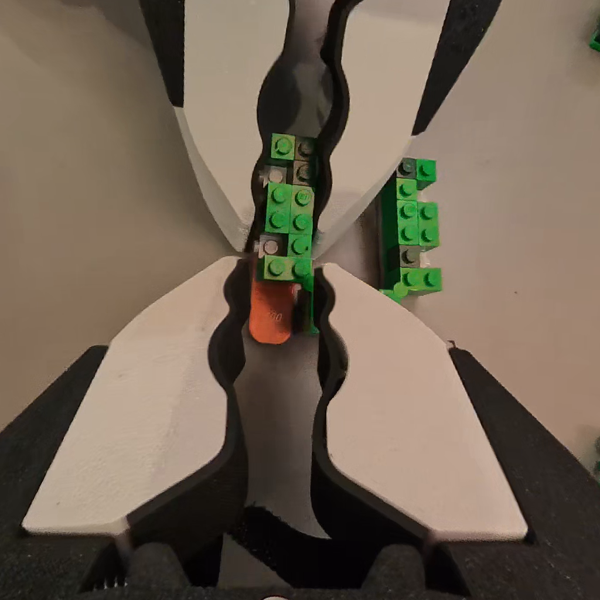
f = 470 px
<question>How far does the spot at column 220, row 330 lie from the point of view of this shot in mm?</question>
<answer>97 mm</answer>
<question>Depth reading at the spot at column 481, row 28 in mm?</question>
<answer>129 mm</answer>
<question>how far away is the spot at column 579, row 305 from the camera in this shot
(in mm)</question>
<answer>193 mm</answer>
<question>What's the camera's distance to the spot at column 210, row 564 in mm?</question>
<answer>151 mm</answer>
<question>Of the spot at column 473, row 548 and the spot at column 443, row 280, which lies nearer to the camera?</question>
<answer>the spot at column 473, row 548</answer>
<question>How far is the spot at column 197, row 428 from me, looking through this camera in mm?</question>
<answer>76 mm</answer>
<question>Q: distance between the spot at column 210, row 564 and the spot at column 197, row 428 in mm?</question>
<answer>101 mm</answer>
